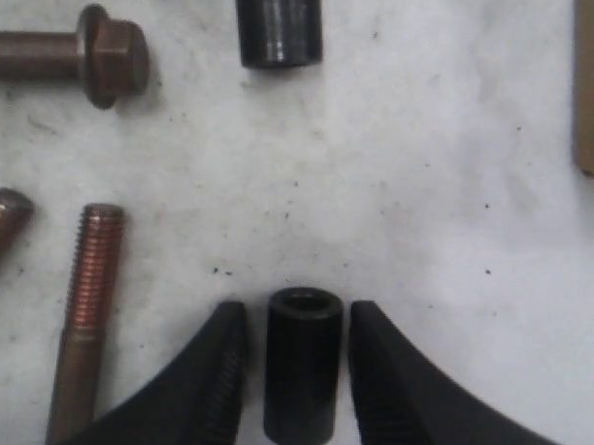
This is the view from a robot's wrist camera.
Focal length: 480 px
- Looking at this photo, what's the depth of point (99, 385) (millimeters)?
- 121 mm
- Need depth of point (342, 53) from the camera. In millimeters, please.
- 110 mm
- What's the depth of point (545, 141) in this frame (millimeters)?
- 121 mm
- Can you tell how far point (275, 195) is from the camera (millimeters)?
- 116 mm
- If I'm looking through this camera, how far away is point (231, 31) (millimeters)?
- 105 mm
